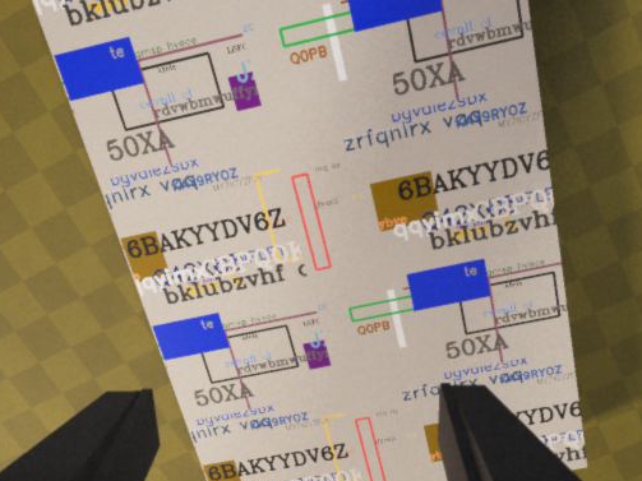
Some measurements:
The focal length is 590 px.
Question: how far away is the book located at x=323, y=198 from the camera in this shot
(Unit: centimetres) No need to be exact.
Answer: about 20 centimetres

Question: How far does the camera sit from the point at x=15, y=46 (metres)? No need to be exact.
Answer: about 0.21 metres

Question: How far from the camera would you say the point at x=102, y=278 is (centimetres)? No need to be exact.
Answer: about 23 centimetres

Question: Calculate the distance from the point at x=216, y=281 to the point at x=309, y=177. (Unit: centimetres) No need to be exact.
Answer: about 5 centimetres

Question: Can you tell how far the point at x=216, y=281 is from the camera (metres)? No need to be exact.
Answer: about 0.21 metres

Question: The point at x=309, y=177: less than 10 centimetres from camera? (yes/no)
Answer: no

